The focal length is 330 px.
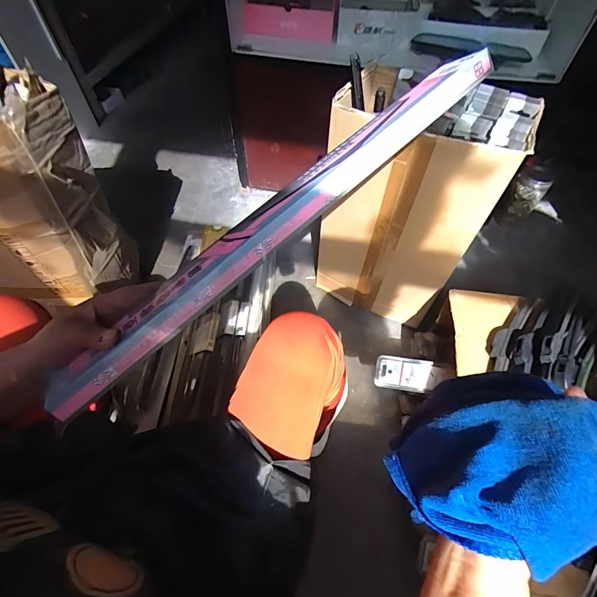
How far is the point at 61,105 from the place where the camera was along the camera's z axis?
642 millimetres

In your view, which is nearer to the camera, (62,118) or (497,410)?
(497,410)

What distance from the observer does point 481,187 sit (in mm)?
582

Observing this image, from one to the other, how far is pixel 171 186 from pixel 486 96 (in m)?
1.318

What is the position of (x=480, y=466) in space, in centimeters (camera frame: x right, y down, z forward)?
(11.4, 10.6, 21.1)

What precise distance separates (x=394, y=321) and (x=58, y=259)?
861 mm

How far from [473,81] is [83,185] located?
752 mm

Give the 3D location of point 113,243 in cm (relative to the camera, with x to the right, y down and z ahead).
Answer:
(-46.1, -13.7, 83.3)

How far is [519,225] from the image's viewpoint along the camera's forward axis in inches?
48.76

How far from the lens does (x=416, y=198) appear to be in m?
0.638

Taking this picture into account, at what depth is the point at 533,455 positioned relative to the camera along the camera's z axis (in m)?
0.207

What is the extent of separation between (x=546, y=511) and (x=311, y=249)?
39.10 inches

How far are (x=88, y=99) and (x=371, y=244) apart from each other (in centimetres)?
147.3

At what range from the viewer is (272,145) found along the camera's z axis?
1.214 meters

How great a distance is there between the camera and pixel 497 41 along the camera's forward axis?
93.6 cm

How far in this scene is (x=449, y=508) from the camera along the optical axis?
214 millimetres

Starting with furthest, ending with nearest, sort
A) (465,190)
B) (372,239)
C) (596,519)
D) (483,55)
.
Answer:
(372,239), (465,190), (483,55), (596,519)

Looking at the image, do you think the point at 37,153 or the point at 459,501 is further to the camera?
the point at 37,153

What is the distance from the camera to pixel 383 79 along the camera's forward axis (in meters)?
0.676

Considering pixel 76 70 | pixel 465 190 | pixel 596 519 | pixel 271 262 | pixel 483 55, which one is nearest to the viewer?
pixel 596 519

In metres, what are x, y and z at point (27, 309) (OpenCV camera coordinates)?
(-0.401, 0.017, 0.496)

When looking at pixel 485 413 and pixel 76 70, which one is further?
pixel 76 70

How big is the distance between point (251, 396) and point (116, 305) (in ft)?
0.647
